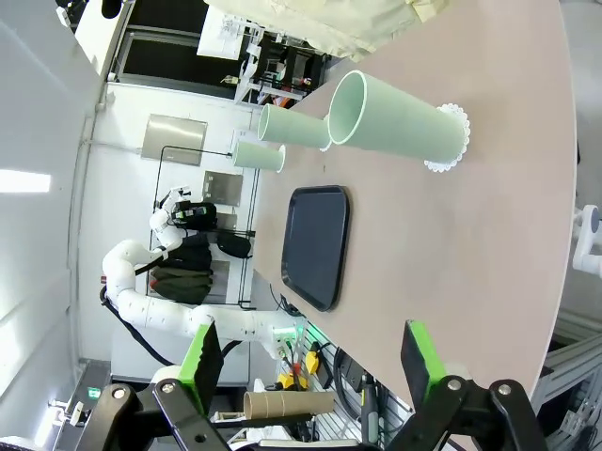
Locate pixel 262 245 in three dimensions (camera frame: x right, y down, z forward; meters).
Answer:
(-0.144, 0.039, 1.230)

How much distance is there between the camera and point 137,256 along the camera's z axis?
1204mm

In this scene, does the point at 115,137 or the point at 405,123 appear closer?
the point at 405,123

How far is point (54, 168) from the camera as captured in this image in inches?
120.41

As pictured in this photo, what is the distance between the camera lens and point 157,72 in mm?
4274

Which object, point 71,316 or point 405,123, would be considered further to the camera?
point 71,316

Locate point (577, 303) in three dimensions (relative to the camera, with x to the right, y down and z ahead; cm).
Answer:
(76.9, 19.4, 71.4)

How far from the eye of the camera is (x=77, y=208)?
386.1cm

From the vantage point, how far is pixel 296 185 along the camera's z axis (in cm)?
94.5

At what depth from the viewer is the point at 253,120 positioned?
14.777 ft

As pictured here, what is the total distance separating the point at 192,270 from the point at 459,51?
4.059m

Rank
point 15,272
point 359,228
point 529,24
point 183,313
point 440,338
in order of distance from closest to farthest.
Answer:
point 529,24
point 440,338
point 359,228
point 183,313
point 15,272

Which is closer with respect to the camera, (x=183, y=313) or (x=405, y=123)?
(x=405, y=123)

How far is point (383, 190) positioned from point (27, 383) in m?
3.807

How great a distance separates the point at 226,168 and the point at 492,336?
4.398 meters

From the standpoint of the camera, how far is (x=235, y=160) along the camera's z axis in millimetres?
1038

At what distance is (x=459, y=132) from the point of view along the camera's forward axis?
379 mm

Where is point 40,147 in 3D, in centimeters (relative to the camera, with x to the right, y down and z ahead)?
(-266.5, -89.7, 264.6)

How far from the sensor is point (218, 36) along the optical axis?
282.0 centimetres

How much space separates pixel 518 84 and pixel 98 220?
4.868m

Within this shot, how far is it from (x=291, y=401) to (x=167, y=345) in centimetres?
397.8

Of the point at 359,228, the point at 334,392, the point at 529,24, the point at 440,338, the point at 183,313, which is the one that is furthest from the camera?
the point at 183,313

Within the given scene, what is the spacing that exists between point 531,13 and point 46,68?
372.8 centimetres
